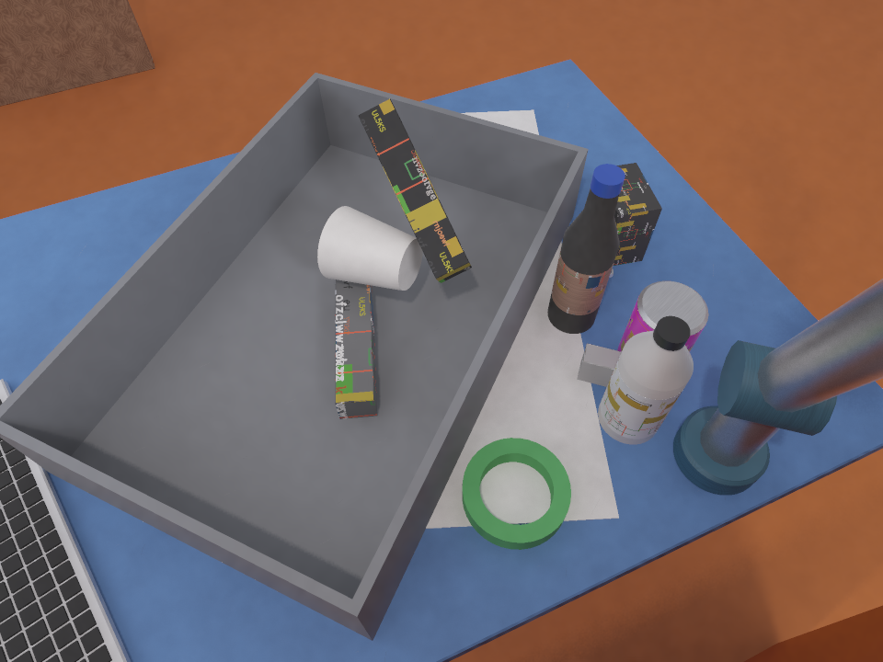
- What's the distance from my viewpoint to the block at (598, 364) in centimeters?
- 71.1 cm.
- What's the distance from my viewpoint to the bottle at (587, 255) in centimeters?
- 66.8 cm.
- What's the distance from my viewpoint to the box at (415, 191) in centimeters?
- 69.1 cm.
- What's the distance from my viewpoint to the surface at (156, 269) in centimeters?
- 72.3 cm.
